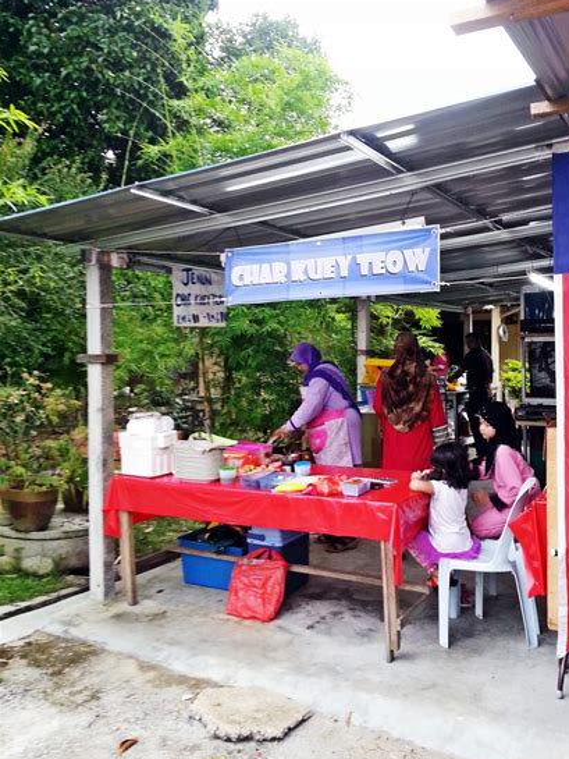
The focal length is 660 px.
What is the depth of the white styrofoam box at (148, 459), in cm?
487.1
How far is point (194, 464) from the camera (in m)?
4.66
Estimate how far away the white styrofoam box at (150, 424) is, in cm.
490.6
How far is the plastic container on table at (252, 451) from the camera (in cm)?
488.9
